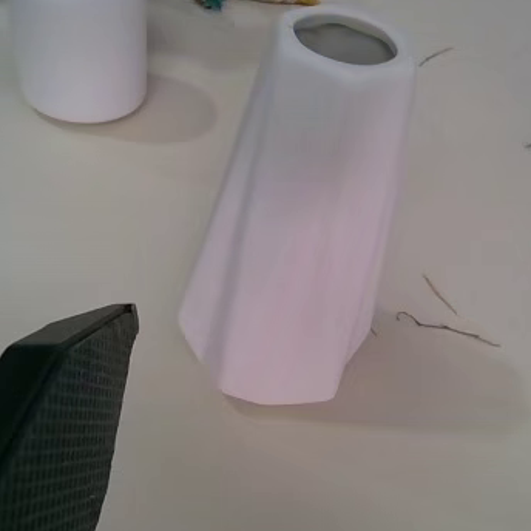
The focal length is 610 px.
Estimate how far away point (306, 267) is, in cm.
21.8
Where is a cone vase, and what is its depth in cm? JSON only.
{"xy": [300, 212], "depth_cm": 20.8}
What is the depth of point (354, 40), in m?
0.196
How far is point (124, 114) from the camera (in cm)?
35.9
